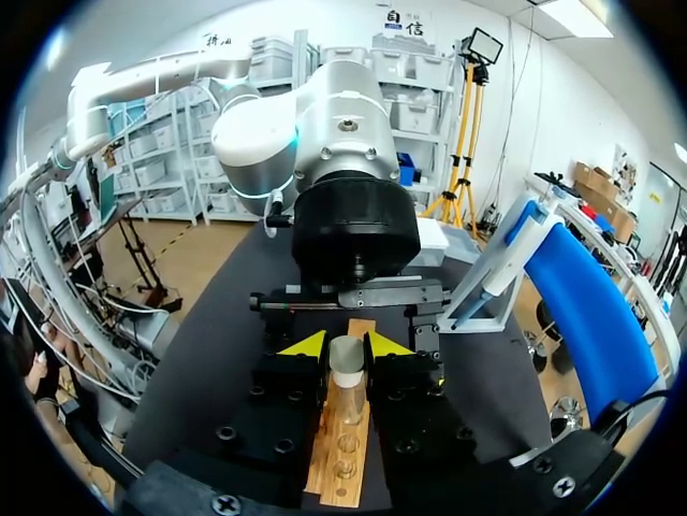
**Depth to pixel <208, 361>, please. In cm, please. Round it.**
30 cm.

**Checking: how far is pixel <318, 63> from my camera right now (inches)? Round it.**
59 in.

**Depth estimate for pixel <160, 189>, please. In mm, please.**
2280 mm.

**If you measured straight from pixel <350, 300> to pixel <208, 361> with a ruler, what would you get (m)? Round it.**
0.32 m.

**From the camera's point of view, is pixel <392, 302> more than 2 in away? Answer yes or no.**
Yes.

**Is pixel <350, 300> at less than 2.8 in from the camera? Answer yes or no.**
No.

